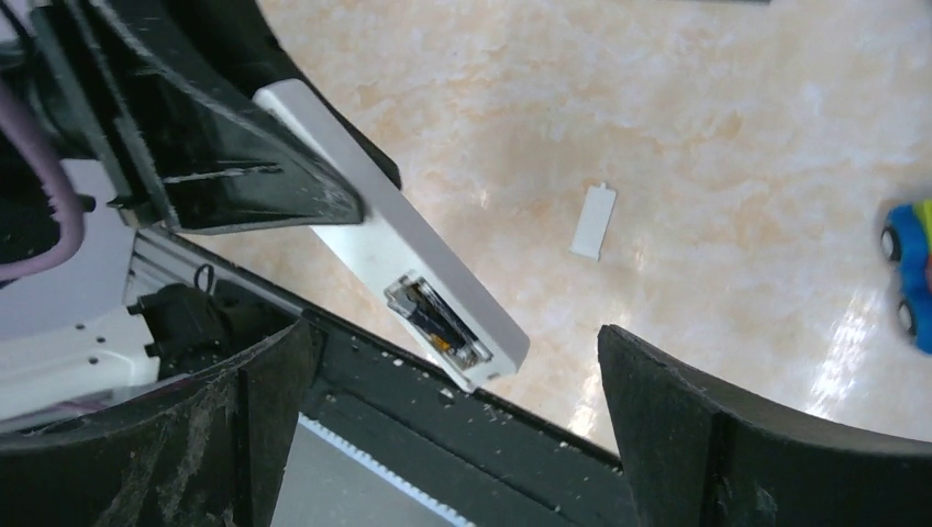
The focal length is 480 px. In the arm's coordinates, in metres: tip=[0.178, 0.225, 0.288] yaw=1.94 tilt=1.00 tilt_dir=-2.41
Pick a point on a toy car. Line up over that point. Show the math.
Toy car: at (907, 227)
Spot straight below the gripper: (618, 302)
Error right in the picture ~ 0.178 m
Error up in the picture ~ 0.051 m
Picture right, in the arm's axes = (cos(yaw), sin(yaw)) = (cos(1.94), sin(1.94)) = (-0.361, 0.933)
Picture up, in the arm's axes = (-sin(yaw), cos(yaw)) = (-0.933, -0.361)
Move = error right * picture right + error up * picture up = 0.178 * (-0.361, 0.933) + 0.051 * (-0.933, -0.361) = (-0.112, 0.148) m
Target = tip + move = (0.178, 0.225) + (-0.112, 0.148) = (0.066, 0.373) m
Distance to move = sqrt((-0.112)**2 + 0.148**2) = 0.186 m
Lined up before moving (within 0.02 m)? 0.186 >= 0.02, so no
